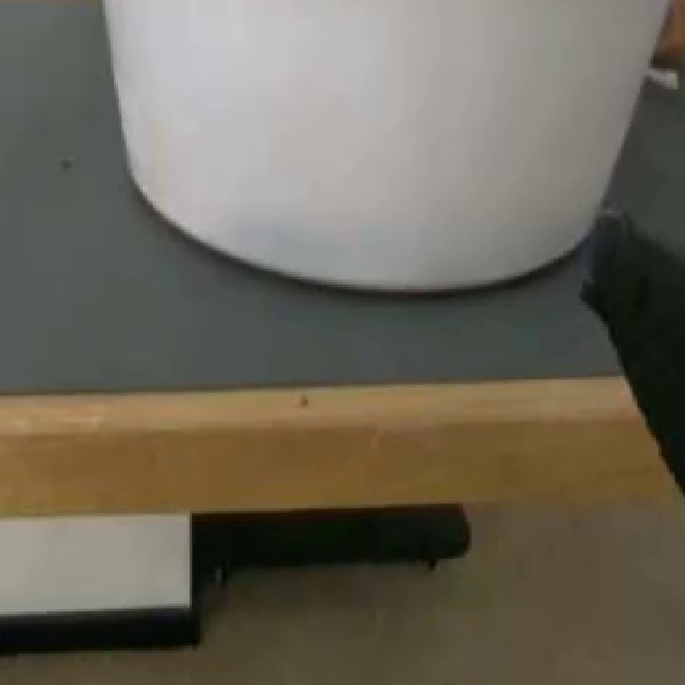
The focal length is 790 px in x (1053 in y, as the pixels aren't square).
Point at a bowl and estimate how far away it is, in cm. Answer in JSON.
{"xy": [386, 53], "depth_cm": 23.0}
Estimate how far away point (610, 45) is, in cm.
24.6
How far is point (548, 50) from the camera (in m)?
0.238
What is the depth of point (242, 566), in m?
1.240
